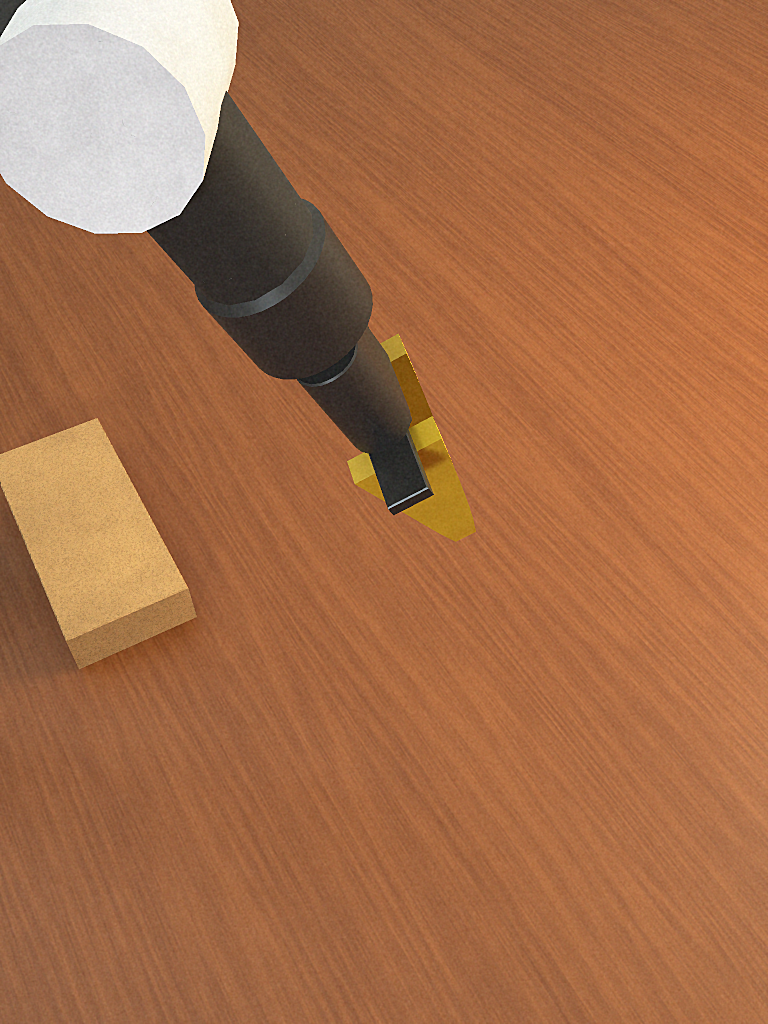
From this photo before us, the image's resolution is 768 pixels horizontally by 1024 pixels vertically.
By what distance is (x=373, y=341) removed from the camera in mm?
386

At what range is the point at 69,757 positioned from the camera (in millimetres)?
686

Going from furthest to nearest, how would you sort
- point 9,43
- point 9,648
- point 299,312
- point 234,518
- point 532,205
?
1. point 532,205
2. point 234,518
3. point 9,648
4. point 299,312
5. point 9,43

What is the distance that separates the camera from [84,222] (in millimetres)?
273

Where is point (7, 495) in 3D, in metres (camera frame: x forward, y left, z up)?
(0.791, 0.285, 0.013)

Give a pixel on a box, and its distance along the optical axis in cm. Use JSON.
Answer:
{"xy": [93, 543], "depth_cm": 75.8}

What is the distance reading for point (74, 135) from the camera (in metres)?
0.25

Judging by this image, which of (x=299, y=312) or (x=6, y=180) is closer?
(x=6, y=180)

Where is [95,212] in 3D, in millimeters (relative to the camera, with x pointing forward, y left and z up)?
(270, 75, 77)

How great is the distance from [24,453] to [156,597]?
189 mm

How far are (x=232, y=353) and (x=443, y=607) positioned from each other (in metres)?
0.34

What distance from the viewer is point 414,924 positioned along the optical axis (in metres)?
0.61

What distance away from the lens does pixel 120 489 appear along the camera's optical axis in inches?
31.17

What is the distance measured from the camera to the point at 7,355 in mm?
955

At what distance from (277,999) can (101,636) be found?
0.875 ft

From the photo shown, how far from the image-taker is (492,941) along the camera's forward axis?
60.1cm

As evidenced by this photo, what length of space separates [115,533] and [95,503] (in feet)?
0.12
